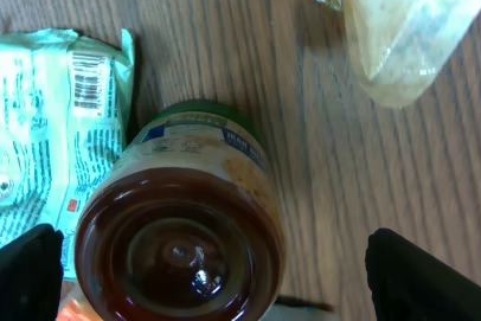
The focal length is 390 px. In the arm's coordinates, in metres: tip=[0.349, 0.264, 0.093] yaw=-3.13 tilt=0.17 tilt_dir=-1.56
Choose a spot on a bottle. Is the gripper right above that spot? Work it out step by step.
Bottle: at (181, 243)
Going straight down, the gripper lands at: (223, 212)
Offset right in the picture ≈ -0.012 m
Offset up in the picture ≈ -0.011 m
Picture right, in the arm's axes = (cos(yaw), sin(yaw)) = (cos(-3.13), sin(-3.13)) = (-1.000, -0.012)
Picture up, in the arm's axes = (-sin(yaw), cos(yaw)) = (0.012, -1.000)
Move = offset right · picture right + offset up · picture up = -0.012 · (-1.000, -0.012) + (-0.011) · (0.012, -1.000) = (0.012, 0.011) m
Target = tip + move = (0.349, 0.264) + (0.012, 0.011) = (0.361, 0.275) m
Distance to move = √(0.012² + 0.011²) = 0.016 m
Lined up (within 0.02 m)? 0.016 < 0.02, so yes
